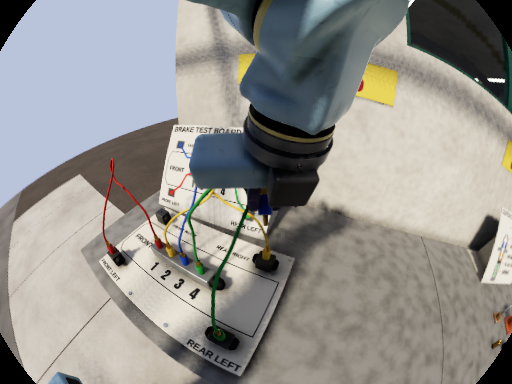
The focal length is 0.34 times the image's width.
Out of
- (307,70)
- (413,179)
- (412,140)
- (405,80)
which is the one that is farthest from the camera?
(413,179)

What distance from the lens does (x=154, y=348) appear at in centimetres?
66.4

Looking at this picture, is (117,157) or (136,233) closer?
(136,233)

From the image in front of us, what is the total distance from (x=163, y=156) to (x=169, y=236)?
3.49 meters

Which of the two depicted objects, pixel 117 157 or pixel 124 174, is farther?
pixel 117 157

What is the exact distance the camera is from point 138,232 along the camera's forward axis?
0.45 m

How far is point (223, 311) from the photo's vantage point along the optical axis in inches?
11.30

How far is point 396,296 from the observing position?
291 mm

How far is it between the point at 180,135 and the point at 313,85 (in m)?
0.60

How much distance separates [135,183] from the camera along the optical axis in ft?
7.80

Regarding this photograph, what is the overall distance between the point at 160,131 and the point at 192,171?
6.88 metres

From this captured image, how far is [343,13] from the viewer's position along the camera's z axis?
2.9 centimetres

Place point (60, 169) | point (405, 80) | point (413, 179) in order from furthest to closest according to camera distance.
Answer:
point (60, 169)
point (413, 179)
point (405, 80)

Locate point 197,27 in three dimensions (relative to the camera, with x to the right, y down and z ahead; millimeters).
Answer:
(-228, -641, 445)

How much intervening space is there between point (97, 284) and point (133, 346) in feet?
2.23

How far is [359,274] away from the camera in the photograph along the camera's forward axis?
1.212 ft

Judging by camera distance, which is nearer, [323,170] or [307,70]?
[307,70]

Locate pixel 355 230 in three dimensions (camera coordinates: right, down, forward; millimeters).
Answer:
(330, 128, 510)

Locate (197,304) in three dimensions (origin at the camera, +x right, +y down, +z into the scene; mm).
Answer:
(-119, 229, 294)

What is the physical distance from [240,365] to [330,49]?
0.38 m

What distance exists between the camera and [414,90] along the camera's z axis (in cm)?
29.7

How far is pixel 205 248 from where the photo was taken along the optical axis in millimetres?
425

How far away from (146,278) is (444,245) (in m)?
1.03
